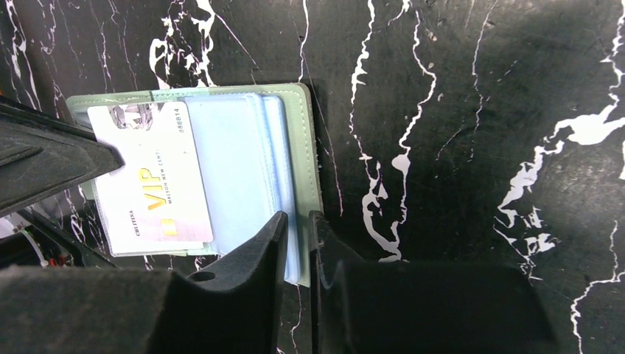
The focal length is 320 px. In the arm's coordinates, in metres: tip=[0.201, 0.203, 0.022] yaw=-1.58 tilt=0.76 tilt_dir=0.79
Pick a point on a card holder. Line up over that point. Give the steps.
Card holder: at (309, 147)
Where the gripper would land: (302, 213)
Error right in the image ≈ 0.004 m
Error up in the image ≈ 0.034 m
Image right, in the arm's axes = (cos(yaw), sin(yaw)) = (cos(-1.58), sin(-1.58)) = (-0.009, -1.000)
Image up, in the arm's axes = (-sin(yaw), cos(yaw)) = (1.000, -0.009)
Move = error right × image right + error up × image up = 0.004 × (-0.009, -1.000) + 0.034 × (1.000, -0.009) = (0.034, -0.004) m
New position = tip + move = (0.201, 0.203) + (0.034, -0.004) = (0.235, 0.199) m
Length of the move = √(0.034² + (-0.004)²) = 0.034 m
Lined up already (within 0.02 m)? 0.034 ≥ 0.02, so no
